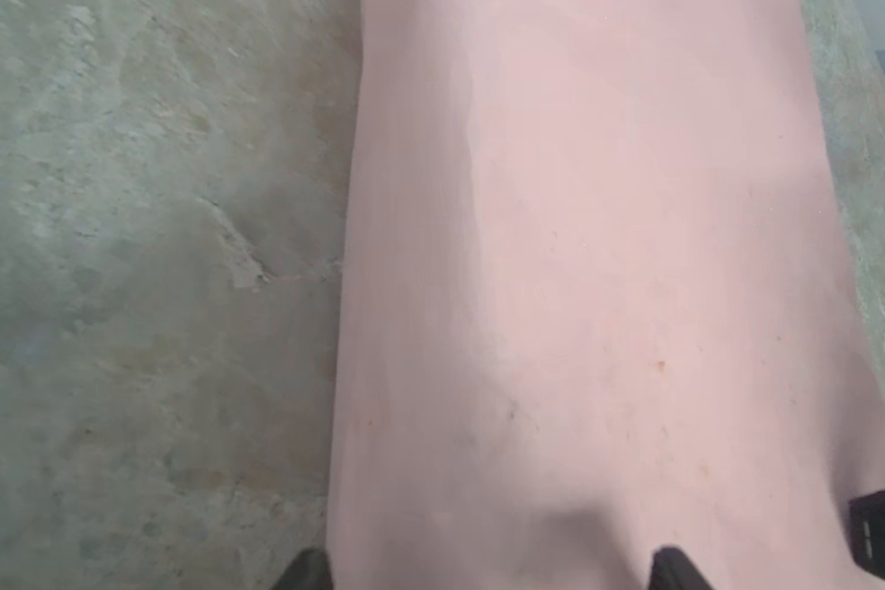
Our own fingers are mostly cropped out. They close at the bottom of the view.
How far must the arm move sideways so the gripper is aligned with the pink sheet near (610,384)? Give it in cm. right 2 centimeters
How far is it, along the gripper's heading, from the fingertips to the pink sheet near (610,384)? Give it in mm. 26 millimeters
